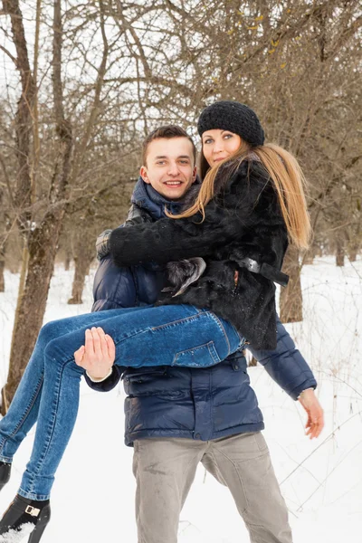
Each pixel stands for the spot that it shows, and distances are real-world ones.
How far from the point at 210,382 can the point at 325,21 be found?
3497 millimetres

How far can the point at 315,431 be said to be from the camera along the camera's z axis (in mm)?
2041

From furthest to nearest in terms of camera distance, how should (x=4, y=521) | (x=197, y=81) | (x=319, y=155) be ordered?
(x=319, y=155) > (x=197, y=81) > (x=4, y=521)

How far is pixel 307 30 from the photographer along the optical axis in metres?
4.06

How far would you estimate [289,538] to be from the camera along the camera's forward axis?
6.07ft

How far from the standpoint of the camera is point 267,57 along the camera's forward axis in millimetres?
4027

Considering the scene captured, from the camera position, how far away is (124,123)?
208 inches

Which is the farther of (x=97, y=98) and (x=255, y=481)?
(x=97, y=98)

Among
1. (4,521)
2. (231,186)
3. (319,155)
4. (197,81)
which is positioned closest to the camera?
(4,521)

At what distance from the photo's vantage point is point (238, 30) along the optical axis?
13.2 ft

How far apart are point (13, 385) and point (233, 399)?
3.75 metres

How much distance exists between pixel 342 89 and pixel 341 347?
2.57 meters

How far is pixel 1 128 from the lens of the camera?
511cm

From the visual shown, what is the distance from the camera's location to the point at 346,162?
644 centimetres

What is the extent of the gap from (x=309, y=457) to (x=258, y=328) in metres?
2.00

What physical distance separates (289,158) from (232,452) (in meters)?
1.16

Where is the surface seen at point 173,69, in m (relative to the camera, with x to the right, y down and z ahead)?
(-0.07, -1.75, 4.37)

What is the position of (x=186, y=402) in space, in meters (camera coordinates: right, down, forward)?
(0.02, 0.47, 1.79)

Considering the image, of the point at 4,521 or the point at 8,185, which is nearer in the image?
the point at 4,521

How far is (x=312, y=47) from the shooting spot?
4.16 metres

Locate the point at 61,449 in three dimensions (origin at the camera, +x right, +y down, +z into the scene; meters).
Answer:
(-0.40, 0.60, 1.70)

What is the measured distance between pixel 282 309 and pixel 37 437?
4175 mm

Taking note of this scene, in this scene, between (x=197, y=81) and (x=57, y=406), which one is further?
(x=197, y=81)
